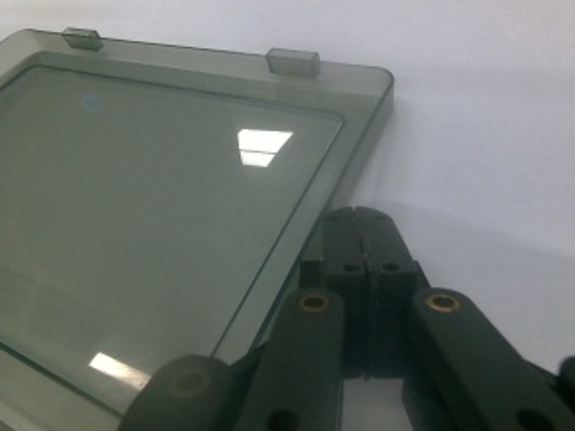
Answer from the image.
<question>Next: the surface at (142,114) or the surface at (415,216), which is closer to the camera?</question>
<answer>The surface at (415,216)</answer>
<question>What is the distance between the camera and the surface at (79,49)?</question>
<answer>0.200m</answer>
<question>What's the camera depth reading for the surface at (394,38)?</question>
<answer>0.149m</answer>
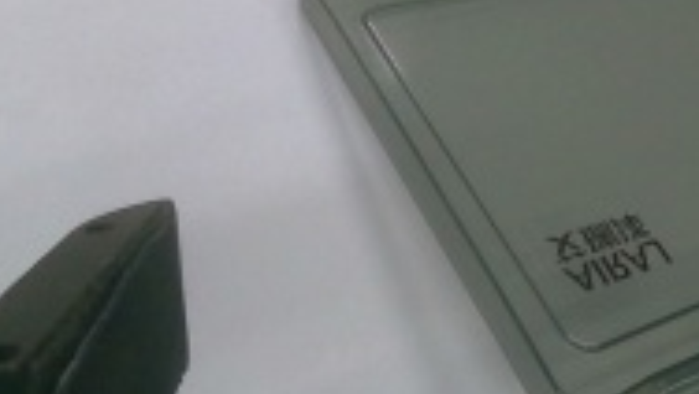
<question>Next: the surface at (362,336) or the surface at (697,120), which is closer to the camera?</question>
<answer>The surface at (362,336)</answer>
<question>What is the distance between the camera and the surface at (180,113)?</question>
<answer>0.191m</answer>
<question>What's the camera depth reading for the surface at (16,76)?</question>
<answer>0.187m</answer>
